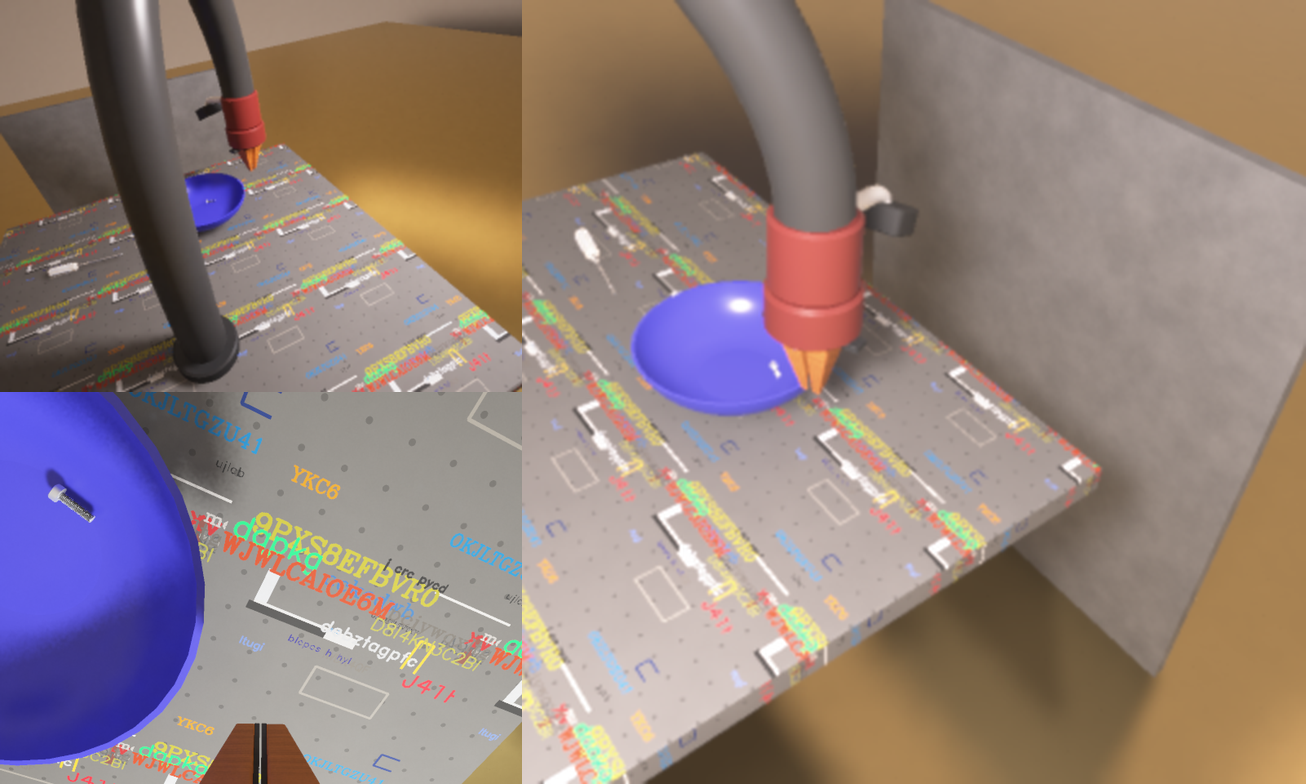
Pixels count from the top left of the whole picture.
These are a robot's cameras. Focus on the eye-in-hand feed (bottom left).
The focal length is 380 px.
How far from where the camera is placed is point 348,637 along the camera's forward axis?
7.92 inches

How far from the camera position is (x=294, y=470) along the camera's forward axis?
0.166 m

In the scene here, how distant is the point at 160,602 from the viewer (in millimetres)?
173

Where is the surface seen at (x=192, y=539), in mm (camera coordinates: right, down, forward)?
(-23, -17, 129)

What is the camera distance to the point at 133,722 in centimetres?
16.8

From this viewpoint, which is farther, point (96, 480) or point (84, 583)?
point (84, 583)

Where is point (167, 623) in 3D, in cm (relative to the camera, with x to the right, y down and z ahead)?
(-4.2, 1.6, 17.1)

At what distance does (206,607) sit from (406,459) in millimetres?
116

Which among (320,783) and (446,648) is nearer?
(446,648)

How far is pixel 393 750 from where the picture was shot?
23.5cm

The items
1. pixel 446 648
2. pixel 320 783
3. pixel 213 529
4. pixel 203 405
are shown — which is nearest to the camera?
pixel 203 405

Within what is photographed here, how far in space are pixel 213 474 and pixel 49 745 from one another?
0.486ft

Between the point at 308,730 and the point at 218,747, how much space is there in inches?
2.26

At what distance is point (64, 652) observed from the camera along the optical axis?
196 mm

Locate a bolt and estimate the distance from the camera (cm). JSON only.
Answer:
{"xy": [68, 501], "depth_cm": 16.3}

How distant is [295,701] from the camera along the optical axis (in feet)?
0.721

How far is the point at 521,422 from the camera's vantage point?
157mm

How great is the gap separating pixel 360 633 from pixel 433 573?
47mm
